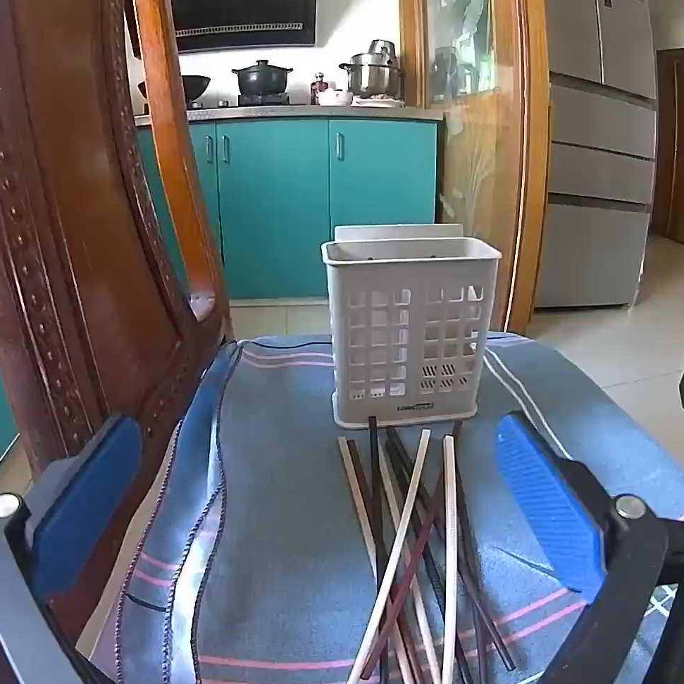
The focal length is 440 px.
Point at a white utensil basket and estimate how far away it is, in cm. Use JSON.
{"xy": [410, 296], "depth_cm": 34.4}
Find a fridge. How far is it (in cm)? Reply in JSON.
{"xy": [601, 48], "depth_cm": 127.8}
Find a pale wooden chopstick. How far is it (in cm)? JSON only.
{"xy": [406, 662], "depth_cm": 17.2}
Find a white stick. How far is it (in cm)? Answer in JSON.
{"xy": [422, 452], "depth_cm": 33.2}
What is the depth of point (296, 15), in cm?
165.2
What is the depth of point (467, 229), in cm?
142.9
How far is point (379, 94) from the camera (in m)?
1.790
